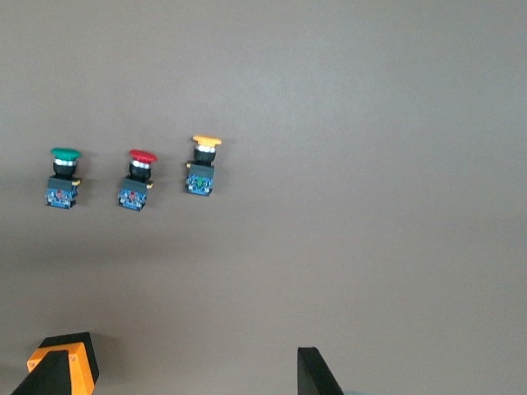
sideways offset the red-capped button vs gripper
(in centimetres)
7.8 cm left to line up with the red-capped button.

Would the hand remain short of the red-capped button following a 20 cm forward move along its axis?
yes

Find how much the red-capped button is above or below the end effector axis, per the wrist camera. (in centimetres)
9.7 cm up in the tool frame.

